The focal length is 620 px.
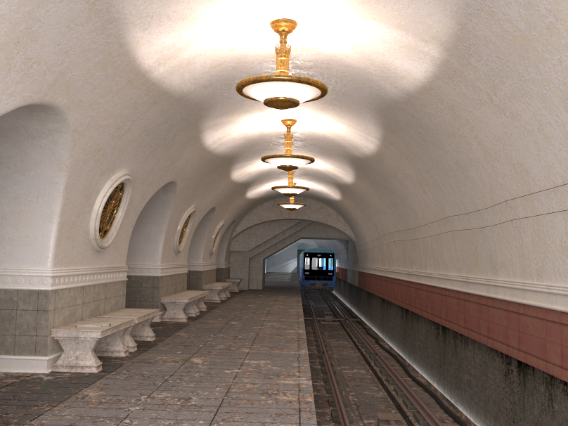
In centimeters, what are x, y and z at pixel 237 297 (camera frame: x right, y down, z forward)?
(-165, 301, 2230)

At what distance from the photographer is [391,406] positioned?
1099 cm

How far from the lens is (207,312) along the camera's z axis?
623 inches

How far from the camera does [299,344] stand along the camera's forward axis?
10.4m

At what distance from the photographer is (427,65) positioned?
6831mm

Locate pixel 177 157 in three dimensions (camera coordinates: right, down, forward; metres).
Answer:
(-1.88, -0.98, 10.99)

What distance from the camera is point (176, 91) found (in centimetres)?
823

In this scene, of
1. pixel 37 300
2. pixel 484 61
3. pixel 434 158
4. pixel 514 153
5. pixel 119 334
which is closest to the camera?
pixel 484 61

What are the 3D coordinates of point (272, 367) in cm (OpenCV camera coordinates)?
(-15, 202, 812)

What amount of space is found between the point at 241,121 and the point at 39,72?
5.96m

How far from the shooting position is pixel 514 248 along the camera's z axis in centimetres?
749

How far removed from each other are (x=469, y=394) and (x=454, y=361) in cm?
103

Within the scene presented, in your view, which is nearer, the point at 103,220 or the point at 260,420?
the point at 260,420

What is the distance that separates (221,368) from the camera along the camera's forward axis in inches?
311

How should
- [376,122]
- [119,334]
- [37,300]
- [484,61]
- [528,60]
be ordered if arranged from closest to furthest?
[528,60]
[484,61]
[37,300]
[119,334]
[376,122]

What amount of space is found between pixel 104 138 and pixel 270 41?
235 centimetres

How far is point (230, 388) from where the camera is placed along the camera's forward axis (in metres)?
6.74

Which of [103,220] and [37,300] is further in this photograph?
[103,220]

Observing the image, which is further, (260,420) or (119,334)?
(119,334)

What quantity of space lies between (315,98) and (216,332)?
6.09 meters

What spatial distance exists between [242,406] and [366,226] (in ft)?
49.8

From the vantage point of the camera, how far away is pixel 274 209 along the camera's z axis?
26.0m

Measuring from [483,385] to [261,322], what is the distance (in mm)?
5801
